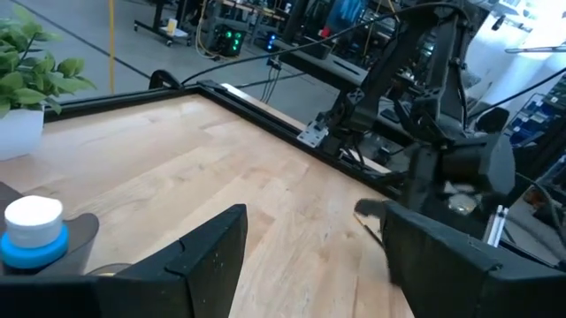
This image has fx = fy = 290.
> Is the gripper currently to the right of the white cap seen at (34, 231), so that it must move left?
Yes
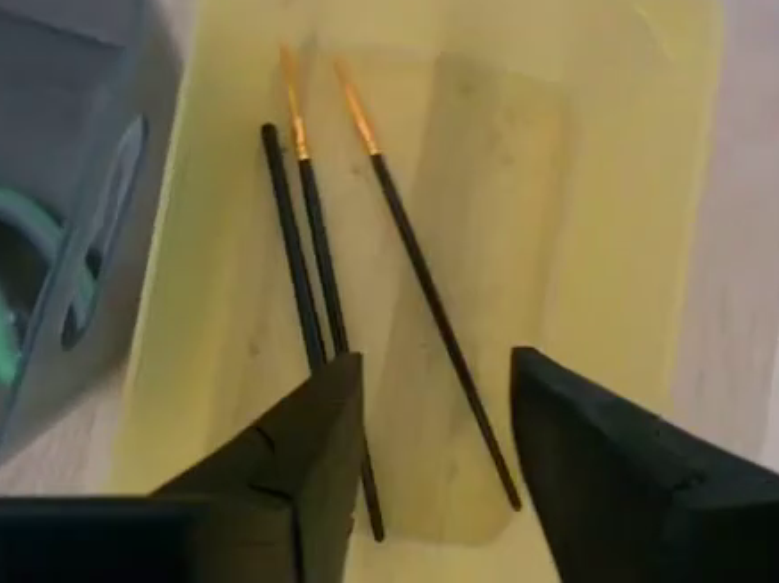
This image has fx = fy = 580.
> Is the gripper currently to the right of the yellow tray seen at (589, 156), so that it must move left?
No
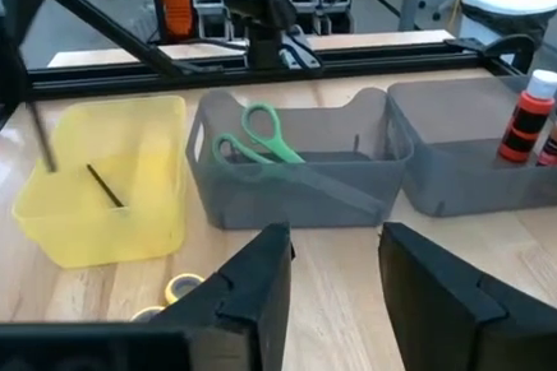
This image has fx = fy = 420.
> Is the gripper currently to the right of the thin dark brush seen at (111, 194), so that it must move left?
Yes
